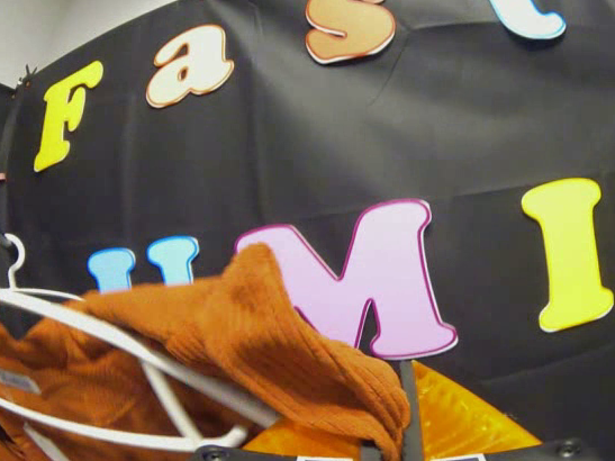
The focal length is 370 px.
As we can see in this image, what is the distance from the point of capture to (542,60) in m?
0.51

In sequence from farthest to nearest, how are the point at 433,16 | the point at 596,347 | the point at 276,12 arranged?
the point at 276,12, the point at 433,16, the point at 596,347

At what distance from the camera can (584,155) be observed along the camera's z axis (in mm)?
481

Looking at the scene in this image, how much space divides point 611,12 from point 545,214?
25.51 inches

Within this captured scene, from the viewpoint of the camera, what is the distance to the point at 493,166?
20.73 inches

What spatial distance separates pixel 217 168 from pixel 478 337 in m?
0.57

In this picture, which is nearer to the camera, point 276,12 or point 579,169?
point 579,169

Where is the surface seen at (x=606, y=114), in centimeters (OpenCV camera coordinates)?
(55.7, -24.3, 47.1)

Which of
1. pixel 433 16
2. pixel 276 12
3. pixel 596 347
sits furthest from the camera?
pixel 276 12

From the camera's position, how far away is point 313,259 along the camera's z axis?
1.956 feet

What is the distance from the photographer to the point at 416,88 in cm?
57.7

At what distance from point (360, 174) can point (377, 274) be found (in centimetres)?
18.9

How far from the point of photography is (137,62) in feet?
2.51

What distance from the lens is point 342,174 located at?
596 mm

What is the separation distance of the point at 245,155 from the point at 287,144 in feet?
0.28

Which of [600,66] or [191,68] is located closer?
[600,66]

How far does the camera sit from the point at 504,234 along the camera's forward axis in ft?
1.68

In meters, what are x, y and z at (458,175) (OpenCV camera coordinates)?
(0.244, -0.099, 0.542)

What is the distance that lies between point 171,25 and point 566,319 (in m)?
1.16

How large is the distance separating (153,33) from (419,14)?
2.274ft

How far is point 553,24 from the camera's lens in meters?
0.51

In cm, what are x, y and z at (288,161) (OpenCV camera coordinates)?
(-3.6, -13.7, 62.7)

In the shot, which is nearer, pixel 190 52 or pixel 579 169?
pixel 579 169
